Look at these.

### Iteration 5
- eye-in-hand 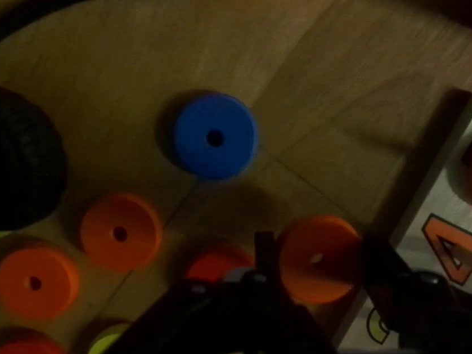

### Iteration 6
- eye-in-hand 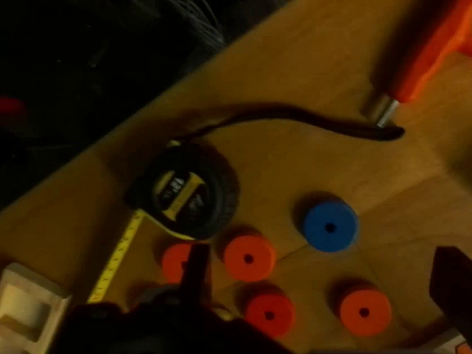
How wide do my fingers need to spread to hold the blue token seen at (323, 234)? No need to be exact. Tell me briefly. 0.04 metres, roughly.
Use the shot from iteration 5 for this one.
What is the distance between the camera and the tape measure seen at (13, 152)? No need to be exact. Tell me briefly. Somewhere near 0.16 metres.
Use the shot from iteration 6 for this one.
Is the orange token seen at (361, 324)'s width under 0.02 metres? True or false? False
